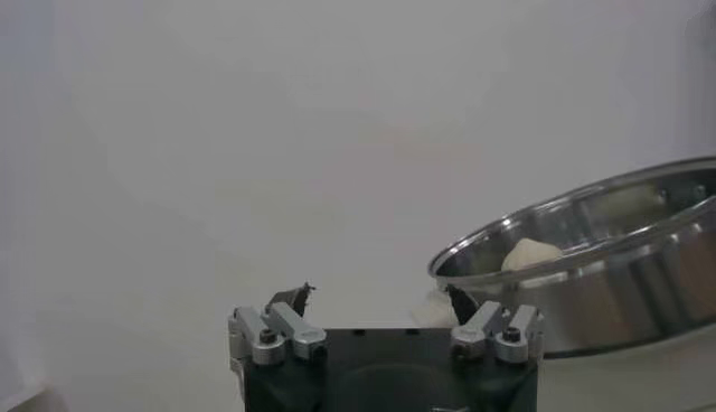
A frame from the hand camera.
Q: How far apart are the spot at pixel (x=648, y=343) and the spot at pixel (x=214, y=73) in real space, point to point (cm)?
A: ~70.8 centimeters
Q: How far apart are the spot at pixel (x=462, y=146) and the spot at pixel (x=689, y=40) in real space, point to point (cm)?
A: ~61.0 centimeters
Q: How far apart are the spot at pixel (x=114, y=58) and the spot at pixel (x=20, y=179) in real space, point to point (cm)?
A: ~25.9 centimeters
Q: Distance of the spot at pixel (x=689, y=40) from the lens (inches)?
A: Looks like 32.5 inches.
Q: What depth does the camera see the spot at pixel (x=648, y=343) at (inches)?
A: It's roughly 9.6 inches from the lens.
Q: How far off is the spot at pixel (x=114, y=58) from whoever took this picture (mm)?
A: Depth: 643 millimeters.
